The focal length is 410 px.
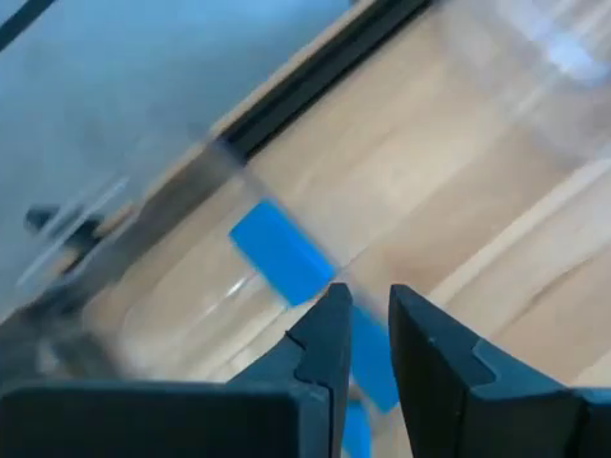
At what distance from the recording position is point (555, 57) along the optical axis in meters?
0.27

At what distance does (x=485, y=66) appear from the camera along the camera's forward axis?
0.28 m

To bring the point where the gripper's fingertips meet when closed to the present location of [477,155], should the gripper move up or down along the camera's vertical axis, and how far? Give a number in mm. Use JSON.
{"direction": "up", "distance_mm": 69}

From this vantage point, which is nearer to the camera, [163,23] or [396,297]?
[396,297]

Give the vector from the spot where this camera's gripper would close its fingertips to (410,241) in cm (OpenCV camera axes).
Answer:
(5.3, -1.2, 16.5)

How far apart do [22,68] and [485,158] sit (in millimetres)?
1452

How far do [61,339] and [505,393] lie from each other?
0.32 meters

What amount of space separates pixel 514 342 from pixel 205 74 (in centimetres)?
105.9

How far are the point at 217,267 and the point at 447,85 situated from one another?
207 millimetres

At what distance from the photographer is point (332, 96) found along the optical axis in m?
0.30

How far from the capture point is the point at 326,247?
285mm

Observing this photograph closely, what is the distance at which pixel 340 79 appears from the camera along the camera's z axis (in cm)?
29.7

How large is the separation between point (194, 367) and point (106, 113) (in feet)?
3.57

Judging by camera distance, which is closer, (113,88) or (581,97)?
(581,97)

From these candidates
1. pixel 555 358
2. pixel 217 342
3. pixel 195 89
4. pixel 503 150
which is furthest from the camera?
pixel 195 89

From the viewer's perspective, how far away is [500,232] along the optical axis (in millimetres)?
261

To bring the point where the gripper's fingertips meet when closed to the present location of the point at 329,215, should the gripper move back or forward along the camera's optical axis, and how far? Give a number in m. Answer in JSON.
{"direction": "forward", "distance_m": 0.179}

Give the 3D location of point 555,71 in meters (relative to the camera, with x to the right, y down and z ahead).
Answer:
(0.169, -0.106, 0.267)

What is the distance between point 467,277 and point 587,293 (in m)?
0.07

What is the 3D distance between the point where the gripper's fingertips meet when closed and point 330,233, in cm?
17.8

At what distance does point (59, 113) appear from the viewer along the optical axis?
1.22m

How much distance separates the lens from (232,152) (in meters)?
0.30

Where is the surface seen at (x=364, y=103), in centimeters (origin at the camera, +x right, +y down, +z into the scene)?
(4.3, -8.9, 29.3)

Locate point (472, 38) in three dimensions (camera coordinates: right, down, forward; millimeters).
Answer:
(118, -134, 282)

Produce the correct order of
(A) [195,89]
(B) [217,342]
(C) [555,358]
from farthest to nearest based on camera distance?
(A) [195,89] → (B) [217,342] → (C) [555,358]

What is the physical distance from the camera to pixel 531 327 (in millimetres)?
250

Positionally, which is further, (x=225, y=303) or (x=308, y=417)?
(x=225, y=303)
